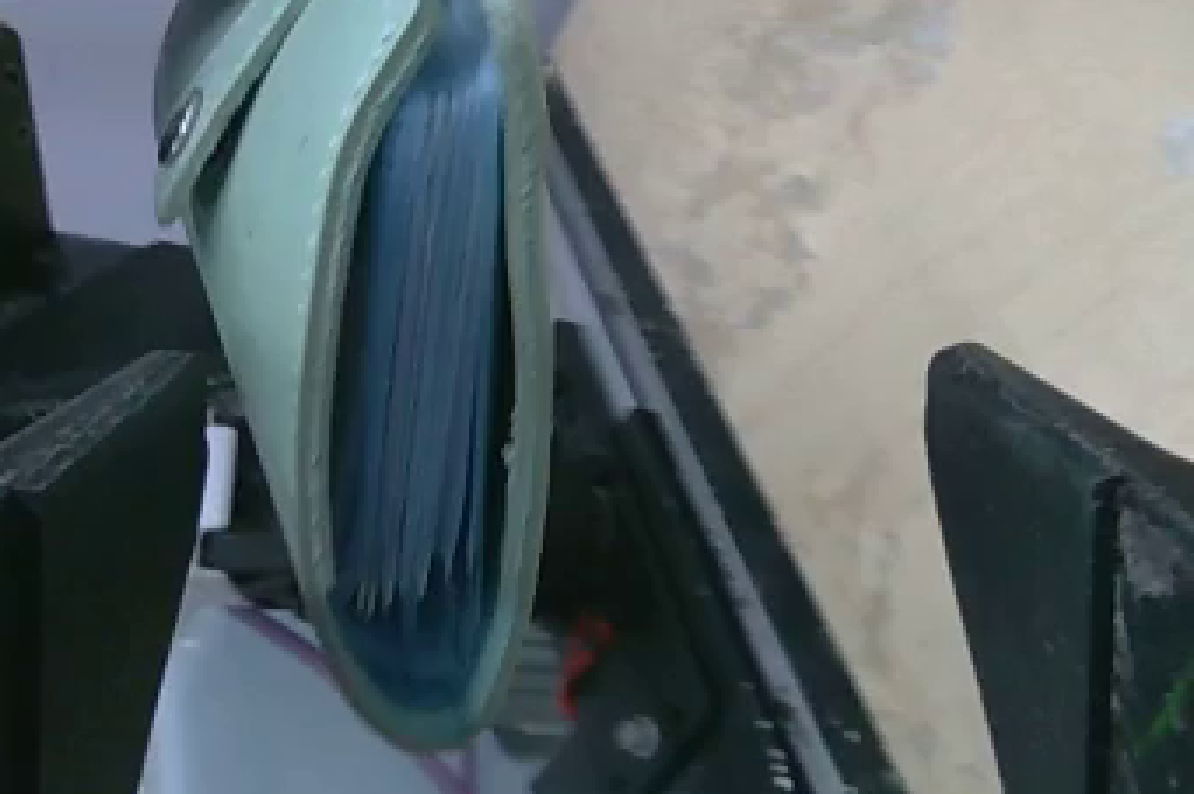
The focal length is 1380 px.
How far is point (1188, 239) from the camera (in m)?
0.344
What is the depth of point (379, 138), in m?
0.147
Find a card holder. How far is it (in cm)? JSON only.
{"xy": [344, 99], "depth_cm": 14.5}
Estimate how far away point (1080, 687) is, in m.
0.072
